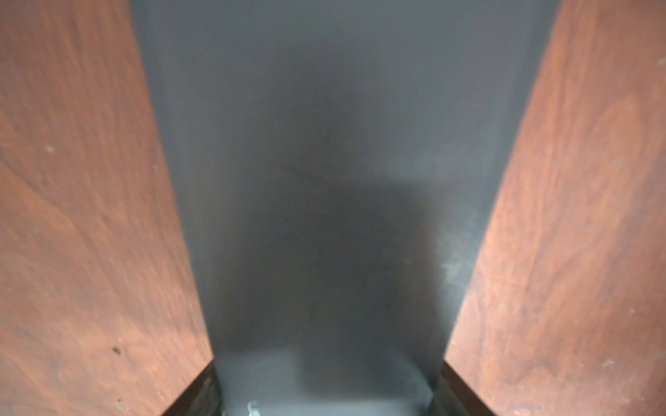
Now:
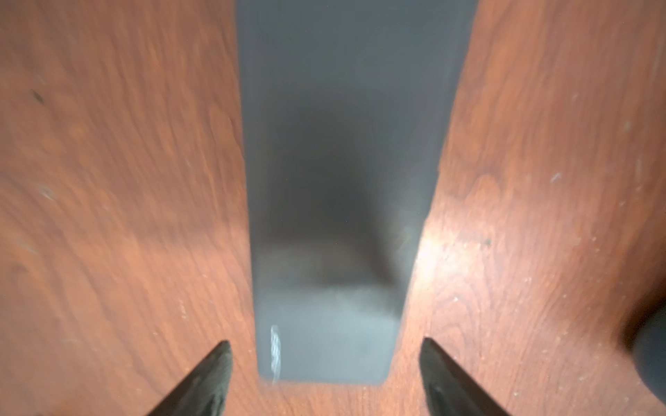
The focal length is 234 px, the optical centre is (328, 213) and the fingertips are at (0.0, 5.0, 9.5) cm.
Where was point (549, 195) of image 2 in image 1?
[600, 374]
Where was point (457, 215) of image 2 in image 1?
[509, 394]
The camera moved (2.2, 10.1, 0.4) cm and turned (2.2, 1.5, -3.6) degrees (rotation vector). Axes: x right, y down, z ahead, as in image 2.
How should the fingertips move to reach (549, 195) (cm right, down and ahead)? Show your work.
Same point in image 1: (600, 374)
Lens distortion: small
With the camera's turn undone = (600, 374) rotated by (-2.2, -1.5, 3.6) degrees = (583, 399)
Disparity in y = 399 - 195 = 204 px
Pixels from centre = 399 - 213 = 186 px
Depth = (focal length * move down - pixels from centre * move ahead) / disparity = (234 * 10.1 - 186 * 0.4) / 204 = (2363.4 - 74.4) / 204 = 2289 / 204 = 11.2 cm
Right of the camera = (x - centre x) * depth / focal length = (549 - 328) * 11.2 / 234 = 10.6 cm
Down from the camera = (y - centre y) * depth / focal length = (195 - 213) * 11.2 / 234 = -0.9 cm
From the fingertips = (right, down, depth) - fingertips = (10.6, -0.9, 11.2) - (0.0, 5.0, 9.5) = (10.6, -5.9, 1.7) cm
Between the fingers? no
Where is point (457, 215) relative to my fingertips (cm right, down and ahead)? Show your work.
Same point in image 1: (509, 394)
Lens distortion: small
With the camera's turn undone = (509, 394) rotated by (-2.2, -1.5, 3.6) degrees = (493, 416)
Disparity in y = 416 - 215 = 201 px
Pixels from centre = 416 - 213 = 203 px
Depth = (focal length * move down - pixels from centre * move ahead) / disparity = (234 * 10.1 - 203 * 0.4) / 201 = (2363.4 - 81.2) / 201 = 2282.2 / 201 = 11.4 cm
Right of the camera = (x - centre x) * depth / focal length = (457 - 328) * 11.4 / 234 = 6.3 cm
Down from the camera = (y - centre y) * depth / focal length = (215 - 213) * 11.4 / 234 = 0.1 cm
From the fingertips = (right, down, depth) - fingertips = (6.3, 0.1, 11.4) - (0.0, 5.0, 9.5) = (6.3, -4.9, 1.9) cm
Between the fingers? no
